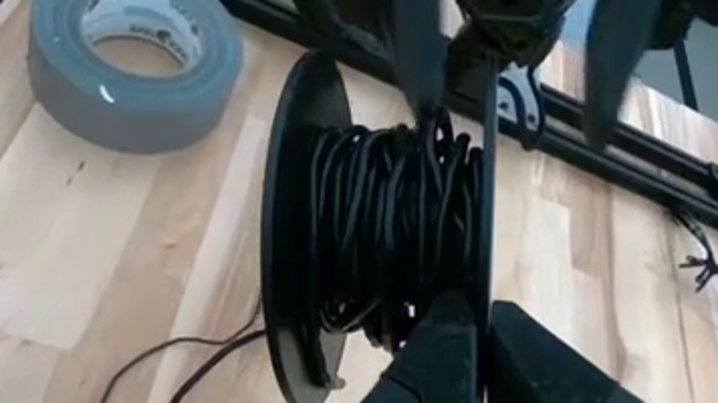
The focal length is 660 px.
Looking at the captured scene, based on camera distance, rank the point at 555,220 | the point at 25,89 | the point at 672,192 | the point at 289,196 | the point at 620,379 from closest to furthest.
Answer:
the point at 289,196 → the point at 25,89 → the point at 620,379 → the point at 555,220 → the point at 672,192

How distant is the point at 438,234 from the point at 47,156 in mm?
389

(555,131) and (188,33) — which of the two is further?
(555,131)

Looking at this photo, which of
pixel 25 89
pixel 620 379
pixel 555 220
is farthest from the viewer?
pixel 555 220

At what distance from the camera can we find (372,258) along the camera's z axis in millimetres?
117

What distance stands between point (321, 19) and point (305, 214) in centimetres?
46.9

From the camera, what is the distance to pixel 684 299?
60.8 centimetres

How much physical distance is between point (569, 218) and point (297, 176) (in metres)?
0.529

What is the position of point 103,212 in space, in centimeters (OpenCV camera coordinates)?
(-16.2, 0.7, 43.4)

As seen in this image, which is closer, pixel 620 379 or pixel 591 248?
pixel 620 379

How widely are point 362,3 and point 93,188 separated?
1.003ft

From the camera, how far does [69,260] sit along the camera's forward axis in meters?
0.410

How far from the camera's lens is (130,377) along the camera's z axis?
0.388 m

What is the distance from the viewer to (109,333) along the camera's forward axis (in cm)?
39.7

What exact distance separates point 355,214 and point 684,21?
0.413ft

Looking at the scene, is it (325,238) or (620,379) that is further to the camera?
(620,379)

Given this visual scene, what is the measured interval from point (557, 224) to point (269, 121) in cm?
27.6

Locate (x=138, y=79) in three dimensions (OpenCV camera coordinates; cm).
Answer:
(-14.0, -7.8, 43.4)

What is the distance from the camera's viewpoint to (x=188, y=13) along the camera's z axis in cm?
48.4

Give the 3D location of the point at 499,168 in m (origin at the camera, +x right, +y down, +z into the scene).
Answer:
(0.131, -0.031, 0.599)

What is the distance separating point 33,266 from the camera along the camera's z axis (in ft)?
1.314

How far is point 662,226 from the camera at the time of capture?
651 millimetres

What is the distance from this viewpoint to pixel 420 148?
12.5cm
